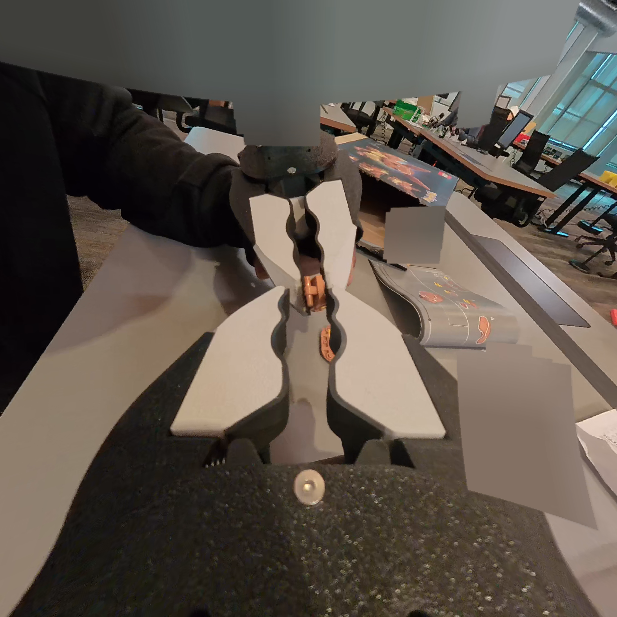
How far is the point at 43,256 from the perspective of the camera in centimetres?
21.6

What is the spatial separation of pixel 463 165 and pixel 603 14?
596.3cm

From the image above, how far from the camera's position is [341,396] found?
7.2 centimetres

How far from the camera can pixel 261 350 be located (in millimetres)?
86

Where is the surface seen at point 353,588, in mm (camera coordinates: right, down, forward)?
(7, 42, 38)

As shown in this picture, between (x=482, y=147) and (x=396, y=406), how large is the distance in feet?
12.723

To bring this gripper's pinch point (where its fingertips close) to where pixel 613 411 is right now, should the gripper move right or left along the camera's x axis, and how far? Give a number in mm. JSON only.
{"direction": "right", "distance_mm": 329}

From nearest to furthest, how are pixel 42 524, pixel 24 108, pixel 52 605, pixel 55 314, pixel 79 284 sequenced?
pixel 52 605 < pixel 42 524 < pixel 24 108 < pixel 55 314 < pixel 79 284

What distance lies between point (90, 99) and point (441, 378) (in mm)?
379

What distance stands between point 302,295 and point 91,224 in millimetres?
1888

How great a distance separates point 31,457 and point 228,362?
0.533ft

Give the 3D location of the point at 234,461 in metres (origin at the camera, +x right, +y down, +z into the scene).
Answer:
(-0.016, 0.033, 0.056)

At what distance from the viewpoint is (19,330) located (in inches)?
7.99

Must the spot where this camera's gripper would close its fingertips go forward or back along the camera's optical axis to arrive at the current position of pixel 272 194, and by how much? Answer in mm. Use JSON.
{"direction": "forward", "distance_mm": 39}

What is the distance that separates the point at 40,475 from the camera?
144 millimetres

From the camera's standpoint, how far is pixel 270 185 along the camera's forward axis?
0.605 ft

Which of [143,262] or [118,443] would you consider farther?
[143,262]

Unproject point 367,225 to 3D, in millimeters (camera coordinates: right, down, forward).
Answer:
(106, -148, 463)

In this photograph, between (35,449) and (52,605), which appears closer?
(52,605)

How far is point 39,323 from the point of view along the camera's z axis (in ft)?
0.714

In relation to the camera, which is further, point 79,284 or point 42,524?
point 79,284

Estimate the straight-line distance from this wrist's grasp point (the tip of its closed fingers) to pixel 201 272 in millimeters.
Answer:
185

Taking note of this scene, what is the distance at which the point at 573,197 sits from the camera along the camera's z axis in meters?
3.661

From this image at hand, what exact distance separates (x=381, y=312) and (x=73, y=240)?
0.331 meters

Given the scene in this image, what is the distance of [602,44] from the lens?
15.352ft

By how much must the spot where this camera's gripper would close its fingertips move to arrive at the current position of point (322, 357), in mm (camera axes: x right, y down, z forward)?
(14, 56, 103)

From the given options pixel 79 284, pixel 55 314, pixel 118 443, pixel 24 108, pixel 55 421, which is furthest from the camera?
pixel 79 284
